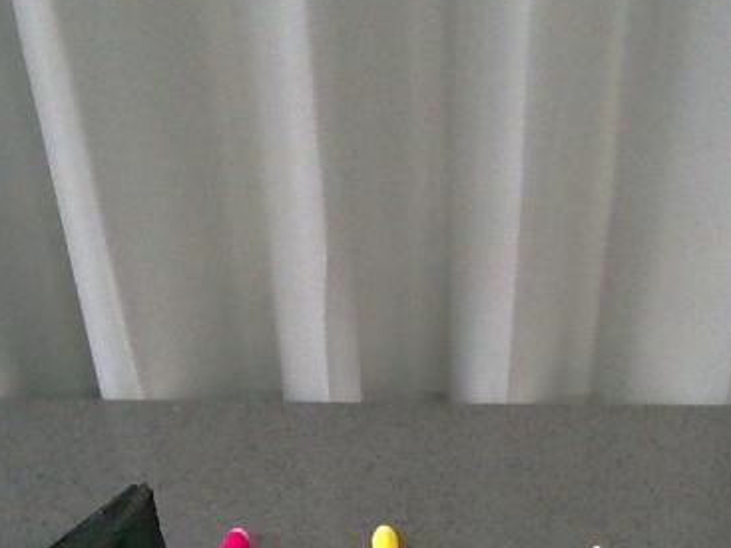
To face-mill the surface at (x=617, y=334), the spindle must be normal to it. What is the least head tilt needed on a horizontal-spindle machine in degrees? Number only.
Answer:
5
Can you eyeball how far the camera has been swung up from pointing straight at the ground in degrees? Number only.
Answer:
67
